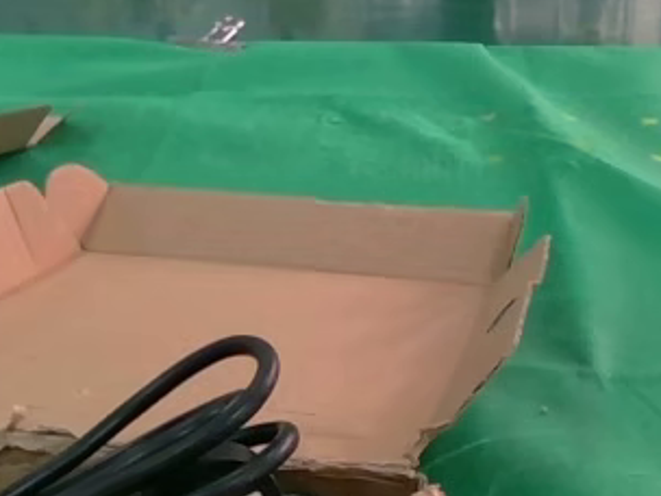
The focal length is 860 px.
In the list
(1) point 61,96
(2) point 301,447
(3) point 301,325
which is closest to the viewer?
(2) point 301,447

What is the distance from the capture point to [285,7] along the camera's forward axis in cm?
333.1

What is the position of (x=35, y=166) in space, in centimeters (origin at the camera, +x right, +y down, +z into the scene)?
(-18.9, -5.3, 58.9)

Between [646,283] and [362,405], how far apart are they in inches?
6.75

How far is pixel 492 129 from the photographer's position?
22.51 inches

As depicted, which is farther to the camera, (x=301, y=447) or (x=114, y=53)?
(x=114, y=53)

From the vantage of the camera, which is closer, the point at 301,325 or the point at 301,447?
the point at 301,447

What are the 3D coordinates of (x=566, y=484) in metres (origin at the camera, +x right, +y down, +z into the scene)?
(0.087, 0.088, 0.305)

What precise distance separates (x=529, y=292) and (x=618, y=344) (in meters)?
0.082

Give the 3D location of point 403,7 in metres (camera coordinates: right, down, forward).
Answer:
(0.279, -0.901, 3.215)

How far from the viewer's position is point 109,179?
56.4cm

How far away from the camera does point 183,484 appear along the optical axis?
23.9 cm

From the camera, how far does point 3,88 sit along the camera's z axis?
716 mm

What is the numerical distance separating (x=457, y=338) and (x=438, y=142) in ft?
0.735

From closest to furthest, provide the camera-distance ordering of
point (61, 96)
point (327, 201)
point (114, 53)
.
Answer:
point (327, 201) < point (61, 96) < point (114, 53)

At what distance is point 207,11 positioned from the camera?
3380 millimetres

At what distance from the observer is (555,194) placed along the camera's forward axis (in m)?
0.488

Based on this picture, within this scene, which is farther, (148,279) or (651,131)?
(651,131)

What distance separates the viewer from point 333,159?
0.558m

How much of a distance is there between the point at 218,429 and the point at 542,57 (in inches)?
20.82

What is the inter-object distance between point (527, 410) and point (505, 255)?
102mm

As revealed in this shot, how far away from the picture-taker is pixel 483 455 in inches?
12.65

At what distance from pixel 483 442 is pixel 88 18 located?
3.365m
